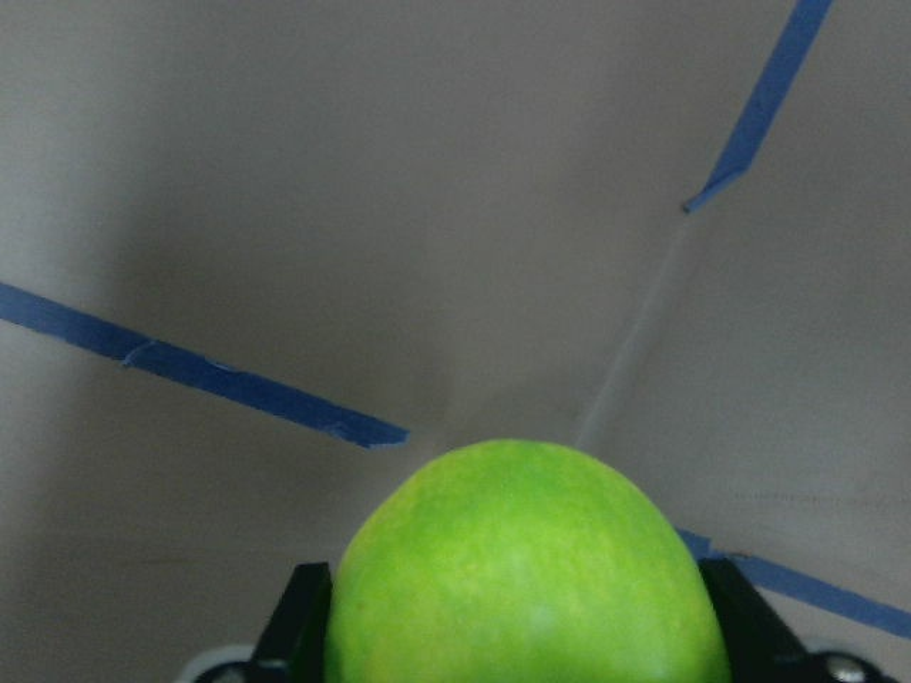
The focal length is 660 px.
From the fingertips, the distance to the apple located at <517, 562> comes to 29 millimetres.
